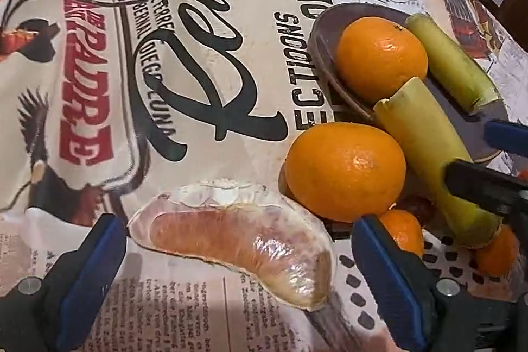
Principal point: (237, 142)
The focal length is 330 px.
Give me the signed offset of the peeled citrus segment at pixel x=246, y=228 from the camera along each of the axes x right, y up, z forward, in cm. (0.3, -4.8, 15.6)
